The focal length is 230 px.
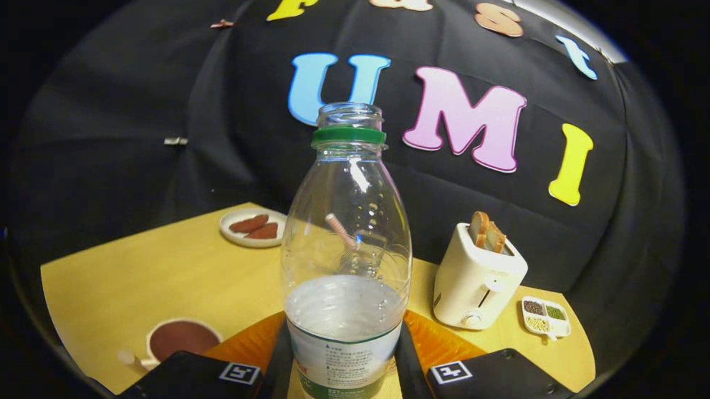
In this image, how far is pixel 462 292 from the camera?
0.313 metres

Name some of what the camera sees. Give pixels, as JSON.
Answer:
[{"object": "cup", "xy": [181, 339]}]

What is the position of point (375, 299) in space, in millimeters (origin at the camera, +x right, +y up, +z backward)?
(9, -48, -90)

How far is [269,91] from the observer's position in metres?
0.706

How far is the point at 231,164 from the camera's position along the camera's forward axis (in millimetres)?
791

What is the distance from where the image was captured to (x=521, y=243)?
0.566 metres

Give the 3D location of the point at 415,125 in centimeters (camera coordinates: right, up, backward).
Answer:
(16.7, 23.6, -60.1)

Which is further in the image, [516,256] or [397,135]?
[397,135]

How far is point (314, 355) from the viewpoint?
88 millimetres

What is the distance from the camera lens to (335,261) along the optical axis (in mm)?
90

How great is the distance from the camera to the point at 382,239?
0.309 ft

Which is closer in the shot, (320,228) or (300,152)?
(320,228)

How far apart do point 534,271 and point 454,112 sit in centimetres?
61.6

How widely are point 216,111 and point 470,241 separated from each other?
0.990 meters

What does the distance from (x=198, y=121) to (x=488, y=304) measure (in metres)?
1.136

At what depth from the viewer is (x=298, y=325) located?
0.091 metres

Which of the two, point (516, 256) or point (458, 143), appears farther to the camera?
point (458, 143)

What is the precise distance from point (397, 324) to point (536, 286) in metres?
0.795
